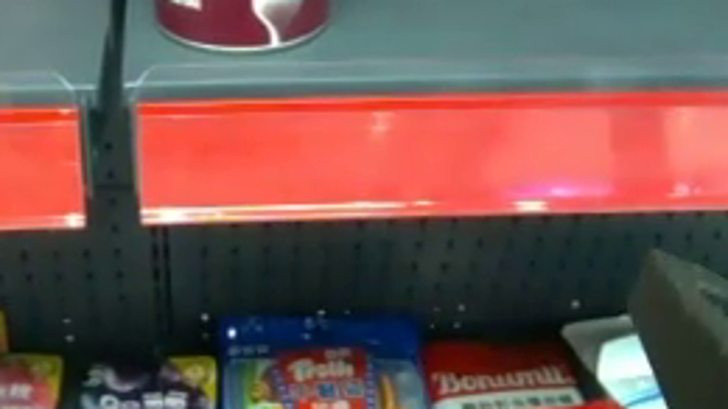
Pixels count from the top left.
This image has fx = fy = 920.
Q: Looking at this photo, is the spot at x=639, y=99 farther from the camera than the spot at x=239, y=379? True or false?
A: False
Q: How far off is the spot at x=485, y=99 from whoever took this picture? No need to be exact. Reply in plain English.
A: The range from the camera to the spot at x=485, y=99 is 308 mm.
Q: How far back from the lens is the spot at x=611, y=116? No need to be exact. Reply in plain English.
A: The image puts the spot at x=611, y=116 at a depth of 318 mm.
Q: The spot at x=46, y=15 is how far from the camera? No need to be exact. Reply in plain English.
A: The distance between the lens and the spot at x=46, y=15 is 334 mm.
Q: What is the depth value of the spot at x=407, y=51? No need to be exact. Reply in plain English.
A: The distance between the lens and the spot at x=407, y=51 is 328 mm.
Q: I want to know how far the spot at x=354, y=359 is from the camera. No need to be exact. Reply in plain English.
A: The camera sees the spot at x=354, y=359 at a depth of 715 mm.
